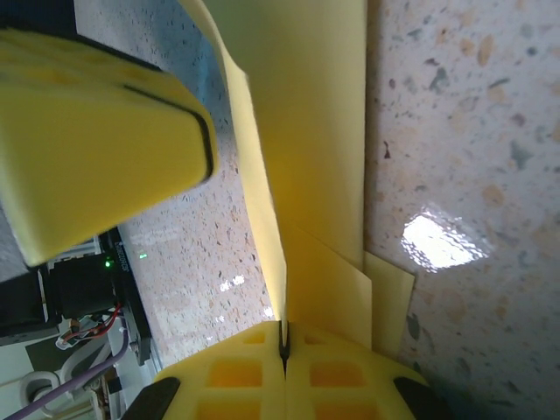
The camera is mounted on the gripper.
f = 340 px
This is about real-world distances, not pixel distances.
### Measure how far pixel (160, 183) and pixel (248, 344) are from each other. Reply in plain English.
They're about 4.0cm apart.

### Please compute the straight-line distance between pixel (288, 220) and pixel (138, 315). Reply in plain English.
That's roughly 30.8cm.

### Pixel (108, 174) is less than 5cm from camera, true? Reply YES or NO.
NO

### how far pixel (255, 16) from pixel (276, 380)
Reply in plain English.
Close to 7.1cm.

### i need the depth for pixel (276, 380)
Reply in plain English.
About 6.1cm.

### distance camera pixel (160, 183)
Reply in plain English.
I'd say 7.1cm.

